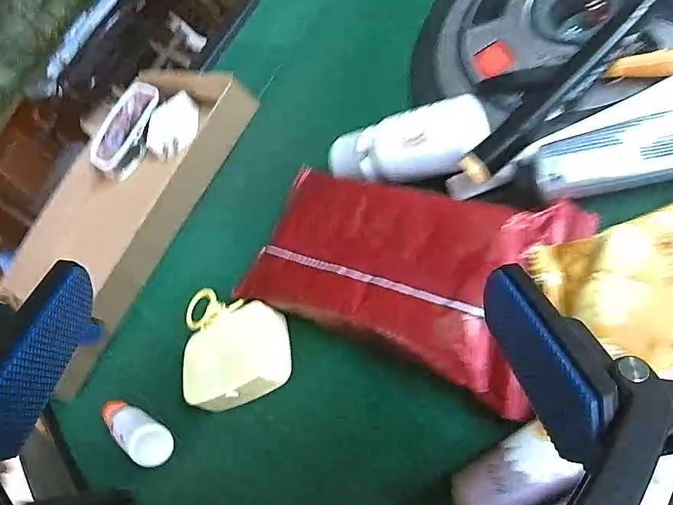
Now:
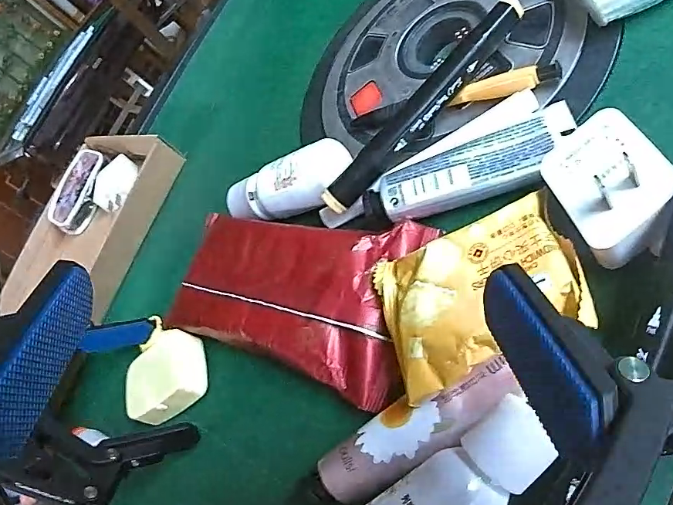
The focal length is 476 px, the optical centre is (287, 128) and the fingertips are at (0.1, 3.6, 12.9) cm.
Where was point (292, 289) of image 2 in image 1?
[424, 269]
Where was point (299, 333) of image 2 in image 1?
[436, 323]
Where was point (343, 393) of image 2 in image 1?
[482, 397]
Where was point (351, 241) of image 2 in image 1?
[501, 218]
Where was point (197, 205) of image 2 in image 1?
[276, 158]
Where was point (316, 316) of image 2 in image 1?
[458, 305]
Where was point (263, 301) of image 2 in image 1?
[385, 279]
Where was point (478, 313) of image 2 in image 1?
out of view
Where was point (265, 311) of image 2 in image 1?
[388, 293]
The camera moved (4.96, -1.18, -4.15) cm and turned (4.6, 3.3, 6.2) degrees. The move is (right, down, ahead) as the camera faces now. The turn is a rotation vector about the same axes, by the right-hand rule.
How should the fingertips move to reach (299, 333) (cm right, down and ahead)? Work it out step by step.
In image 1: (436, 323)
Lens distortion: too large to triangulate
Estimated depth ≈ 20.1 cm
Right of the camera ≈ 0.5 cm
Down from the camera ≈ 9.3 cm
Offset = (right, down, depth) - fingertips = (0.5, 9.3, 20.1) - (0.1, 3.6, 12.9) = (0.4, 5.7, 7.2) cm
Between the fingers? no
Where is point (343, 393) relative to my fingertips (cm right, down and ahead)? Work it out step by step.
In image 1: (482, 397)
Lens distortion: too large to triangulate
Estimated depth ≈ 17.9 cm
Right of the camera ≈ 2.4 cm
Down from the camera ≈ 11.3 cm
Offset = (right, down, depth) - fingertips = (2.4, 11.3, 17.9) - (0.1, 3.6, 12.9) = (2.3, 7.7, 5.0) cm
Between the fingers? no
